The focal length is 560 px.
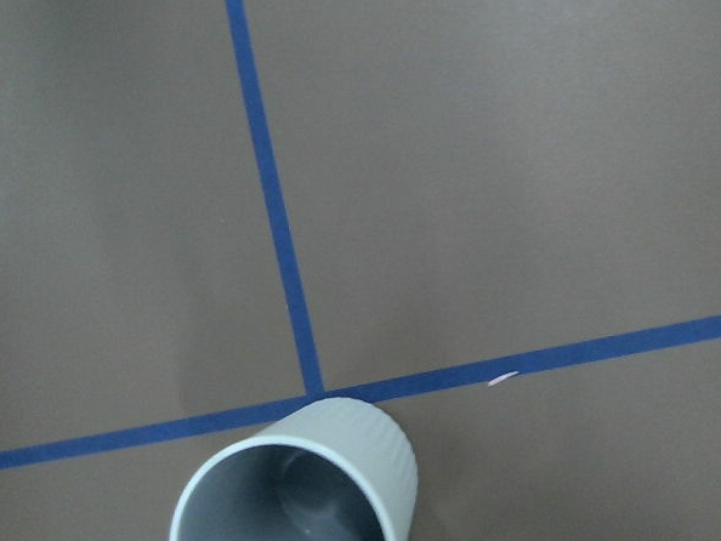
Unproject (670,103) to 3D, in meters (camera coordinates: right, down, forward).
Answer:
(0.147, -0.079, 0.265)

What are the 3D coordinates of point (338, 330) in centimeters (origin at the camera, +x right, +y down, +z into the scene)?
(-1.2, 3.1, 29.2)

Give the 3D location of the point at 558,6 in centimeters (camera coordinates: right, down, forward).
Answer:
(9.8, -13.0, 27.6)

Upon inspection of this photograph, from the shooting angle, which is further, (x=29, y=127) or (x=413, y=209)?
(x=29, y=127)

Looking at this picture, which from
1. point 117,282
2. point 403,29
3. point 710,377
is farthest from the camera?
point 117,282

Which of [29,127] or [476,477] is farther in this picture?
[29,127]

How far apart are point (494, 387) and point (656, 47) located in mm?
181

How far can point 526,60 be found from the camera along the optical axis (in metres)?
0.278

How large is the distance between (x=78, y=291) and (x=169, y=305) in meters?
0.058

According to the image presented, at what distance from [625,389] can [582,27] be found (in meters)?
0.177

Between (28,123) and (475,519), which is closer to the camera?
(475,519)

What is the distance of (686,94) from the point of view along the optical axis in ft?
0.864

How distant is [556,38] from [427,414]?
0.197 m

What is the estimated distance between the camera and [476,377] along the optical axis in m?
0.277

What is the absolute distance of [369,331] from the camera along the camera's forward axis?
28.9 cm

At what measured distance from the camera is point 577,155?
27.2 centimetres

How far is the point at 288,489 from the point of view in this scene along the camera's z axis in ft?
0.946

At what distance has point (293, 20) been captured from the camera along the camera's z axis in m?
0.303

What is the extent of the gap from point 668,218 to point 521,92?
0.092 m

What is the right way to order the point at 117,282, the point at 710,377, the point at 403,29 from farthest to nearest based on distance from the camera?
the point at 117,282, the point at 403,29, the point at 710,377

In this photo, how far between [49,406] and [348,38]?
0.876ft

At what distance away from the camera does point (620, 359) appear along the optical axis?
265 mm

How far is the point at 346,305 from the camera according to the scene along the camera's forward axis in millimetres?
291
